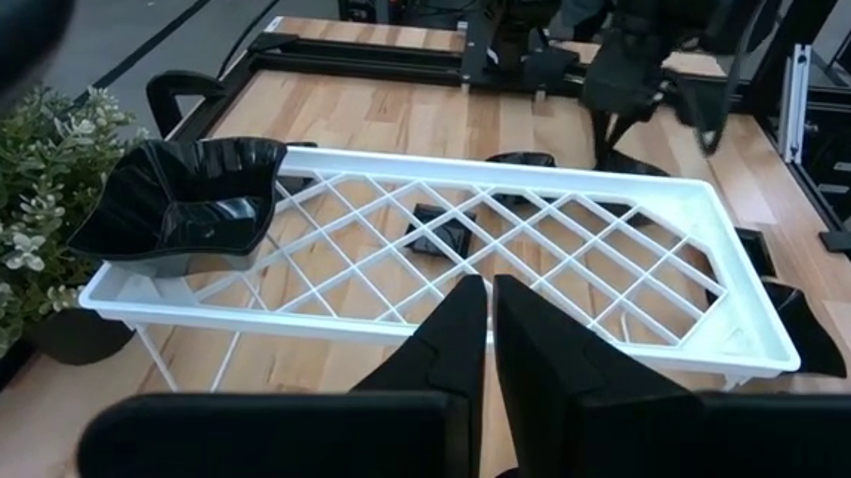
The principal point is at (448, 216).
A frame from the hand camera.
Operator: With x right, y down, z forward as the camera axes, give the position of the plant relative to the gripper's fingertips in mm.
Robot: (-236, -55, 158)
